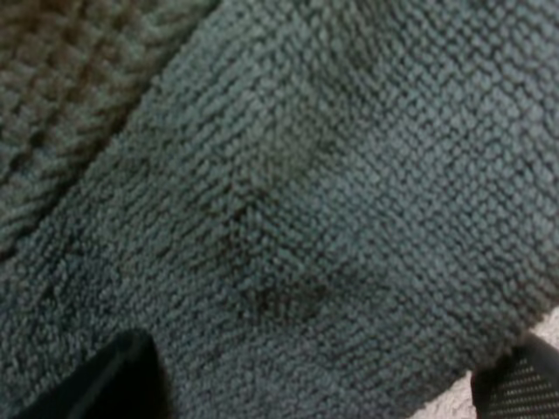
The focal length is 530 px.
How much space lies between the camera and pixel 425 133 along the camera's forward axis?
92mm

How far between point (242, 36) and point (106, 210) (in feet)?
0.133

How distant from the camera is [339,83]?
0.296ft

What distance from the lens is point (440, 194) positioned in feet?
0.303

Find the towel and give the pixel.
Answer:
(288, 192)

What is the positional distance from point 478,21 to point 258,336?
2.67 inches

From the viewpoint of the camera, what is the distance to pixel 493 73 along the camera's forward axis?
0.089 metres

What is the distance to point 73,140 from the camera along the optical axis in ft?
0.310

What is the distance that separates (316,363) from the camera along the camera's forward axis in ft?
0.332

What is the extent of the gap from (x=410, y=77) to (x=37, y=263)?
0.252ft

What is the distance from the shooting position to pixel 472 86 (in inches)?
3.55

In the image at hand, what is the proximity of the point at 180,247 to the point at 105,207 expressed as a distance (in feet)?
0.052

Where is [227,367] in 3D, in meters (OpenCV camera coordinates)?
(-0.012, 0.029, 0.103)

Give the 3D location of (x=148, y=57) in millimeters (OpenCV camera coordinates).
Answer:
(-24, -28, 91)

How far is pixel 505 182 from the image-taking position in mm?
91
